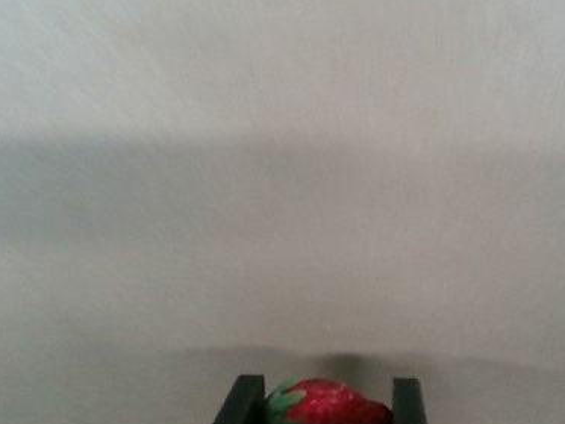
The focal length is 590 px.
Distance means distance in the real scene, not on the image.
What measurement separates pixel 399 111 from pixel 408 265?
43mm

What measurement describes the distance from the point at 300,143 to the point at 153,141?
0.137 ft

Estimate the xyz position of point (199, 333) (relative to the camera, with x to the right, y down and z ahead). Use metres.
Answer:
(-0.024, 0.036, 0.180)

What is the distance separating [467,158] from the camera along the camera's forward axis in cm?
15.6

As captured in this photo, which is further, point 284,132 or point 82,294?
point 82,294

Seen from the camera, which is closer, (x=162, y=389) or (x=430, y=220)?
(x=430, y=220)

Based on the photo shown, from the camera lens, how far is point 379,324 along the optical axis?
6.65 inches

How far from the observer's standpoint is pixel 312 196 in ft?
0.543

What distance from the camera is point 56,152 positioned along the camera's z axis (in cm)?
17.8

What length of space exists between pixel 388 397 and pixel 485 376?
2.9 cm

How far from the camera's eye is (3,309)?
19.0 centimetres

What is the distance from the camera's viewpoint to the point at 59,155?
17.8cm

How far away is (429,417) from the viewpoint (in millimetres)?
171

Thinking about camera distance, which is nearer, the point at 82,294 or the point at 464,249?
the point at 464,249

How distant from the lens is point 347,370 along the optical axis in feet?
0.569

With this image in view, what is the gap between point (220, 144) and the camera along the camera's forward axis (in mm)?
168

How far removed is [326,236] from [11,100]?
0.097 meters

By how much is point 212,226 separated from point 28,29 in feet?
0.243

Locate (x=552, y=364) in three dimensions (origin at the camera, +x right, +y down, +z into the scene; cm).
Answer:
(7.8, 4.4, 16.1)

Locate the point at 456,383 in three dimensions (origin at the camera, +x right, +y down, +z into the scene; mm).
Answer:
(51, 51, 168)

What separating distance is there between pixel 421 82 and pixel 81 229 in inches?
4.20
